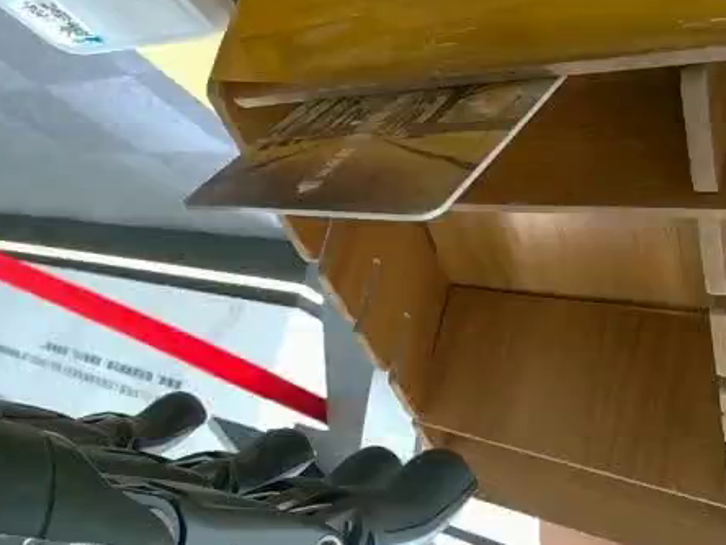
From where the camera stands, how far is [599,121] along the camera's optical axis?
153mm

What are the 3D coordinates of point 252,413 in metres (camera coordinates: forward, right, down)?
(3.294, -0.527, 0.664)

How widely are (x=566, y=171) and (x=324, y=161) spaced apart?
0.053 m

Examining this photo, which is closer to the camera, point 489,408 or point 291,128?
point 291,128

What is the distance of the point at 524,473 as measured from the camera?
0.256 meters

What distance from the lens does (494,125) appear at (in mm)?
118

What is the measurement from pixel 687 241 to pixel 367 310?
92 mm

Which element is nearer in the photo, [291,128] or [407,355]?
[291,128]

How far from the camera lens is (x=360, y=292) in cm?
22.1

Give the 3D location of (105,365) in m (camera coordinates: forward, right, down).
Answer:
(3.660, -1.386, 0.501)

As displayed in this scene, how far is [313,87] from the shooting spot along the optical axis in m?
0.153

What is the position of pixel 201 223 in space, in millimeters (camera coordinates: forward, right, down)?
(3556, -829, -250)

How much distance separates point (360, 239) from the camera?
220 millimetres

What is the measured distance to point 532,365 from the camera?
9.49 inches

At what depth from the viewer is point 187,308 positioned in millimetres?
3624

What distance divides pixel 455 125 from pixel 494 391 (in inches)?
5.52

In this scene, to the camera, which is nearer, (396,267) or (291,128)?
(291,128)

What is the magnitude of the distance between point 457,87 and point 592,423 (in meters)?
0.131

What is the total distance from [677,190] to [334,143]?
63mm

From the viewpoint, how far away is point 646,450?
21.5 centimetres

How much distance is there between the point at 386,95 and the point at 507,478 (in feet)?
0.538
